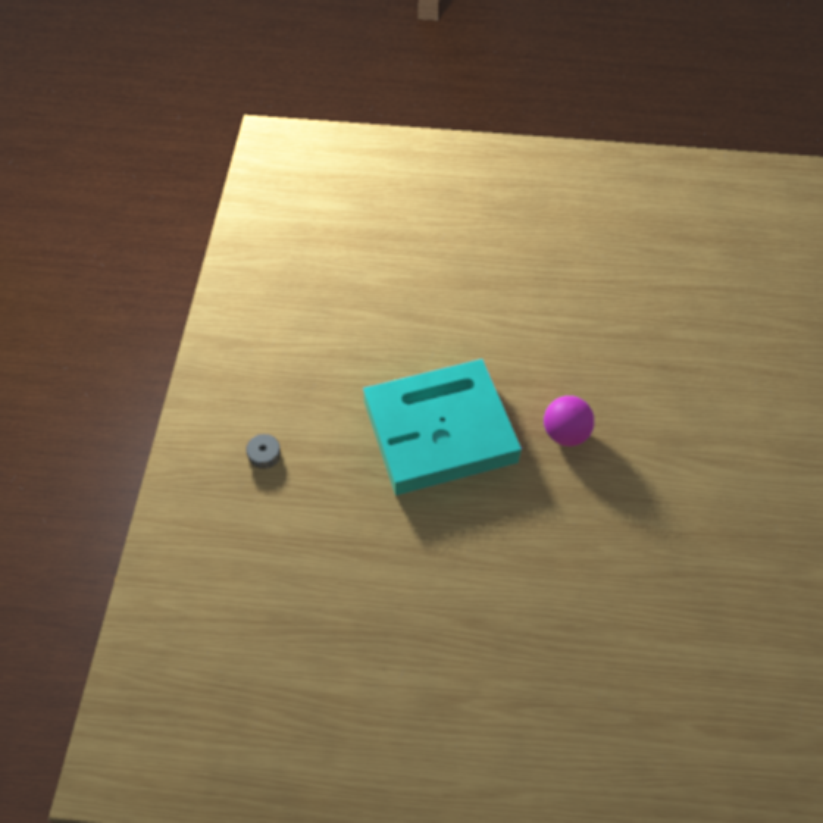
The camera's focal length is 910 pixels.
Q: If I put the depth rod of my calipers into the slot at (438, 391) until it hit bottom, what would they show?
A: 2.4 cm
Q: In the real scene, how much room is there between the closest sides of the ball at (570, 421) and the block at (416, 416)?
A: 3.7 cm
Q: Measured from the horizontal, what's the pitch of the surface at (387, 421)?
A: 0°
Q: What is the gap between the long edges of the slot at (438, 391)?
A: 1.6 cm
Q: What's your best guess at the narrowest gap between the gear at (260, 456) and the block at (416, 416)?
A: 10.8 cm
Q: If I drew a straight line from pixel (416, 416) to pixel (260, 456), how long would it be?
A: 17.9 cm
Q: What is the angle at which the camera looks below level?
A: 58°
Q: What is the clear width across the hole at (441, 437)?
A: 2.1 cm
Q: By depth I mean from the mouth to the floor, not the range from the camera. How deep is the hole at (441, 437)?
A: 0.4 cm
